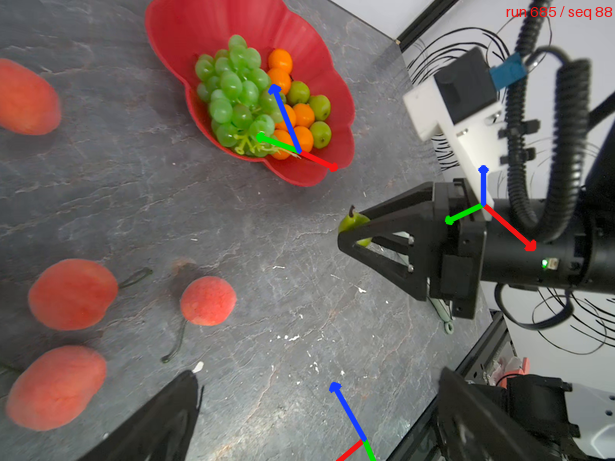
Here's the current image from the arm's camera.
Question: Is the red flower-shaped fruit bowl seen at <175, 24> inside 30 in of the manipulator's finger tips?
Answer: Yes

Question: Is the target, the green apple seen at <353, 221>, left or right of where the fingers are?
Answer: Right

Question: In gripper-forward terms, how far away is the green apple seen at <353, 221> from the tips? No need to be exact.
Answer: Approximately 5 in

